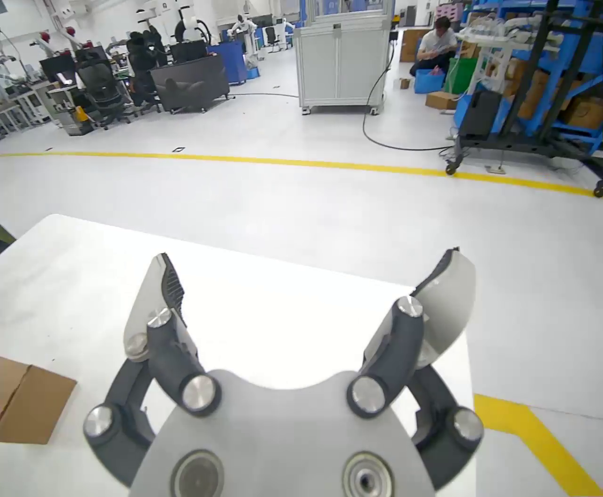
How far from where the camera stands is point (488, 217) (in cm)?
119.9

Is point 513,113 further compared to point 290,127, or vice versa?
point 290,127

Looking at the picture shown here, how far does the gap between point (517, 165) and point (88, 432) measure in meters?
2.415

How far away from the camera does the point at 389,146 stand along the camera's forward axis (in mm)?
1931

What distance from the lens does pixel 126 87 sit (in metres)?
3.044

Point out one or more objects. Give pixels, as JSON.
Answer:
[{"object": "carton", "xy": [28, 405]}]

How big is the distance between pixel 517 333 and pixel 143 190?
2.391 metres

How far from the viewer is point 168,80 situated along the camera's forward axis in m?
2.924

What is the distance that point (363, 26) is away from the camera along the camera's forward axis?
1970 mm

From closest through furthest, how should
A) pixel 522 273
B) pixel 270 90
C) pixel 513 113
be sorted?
pixel 522 273, pixel 513 113, pixel 270 90

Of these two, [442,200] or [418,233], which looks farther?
[442,200]

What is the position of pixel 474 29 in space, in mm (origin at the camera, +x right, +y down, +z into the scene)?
(1461, -1625, 1543)

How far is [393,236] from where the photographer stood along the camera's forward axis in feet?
3.859

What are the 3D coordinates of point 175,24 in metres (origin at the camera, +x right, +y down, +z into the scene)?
(-1.712, -3.177, 3.147)

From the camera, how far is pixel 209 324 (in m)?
0.334

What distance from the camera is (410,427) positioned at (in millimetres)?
219

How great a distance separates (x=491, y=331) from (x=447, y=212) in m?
0.705

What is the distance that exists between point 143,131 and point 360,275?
326.2cm
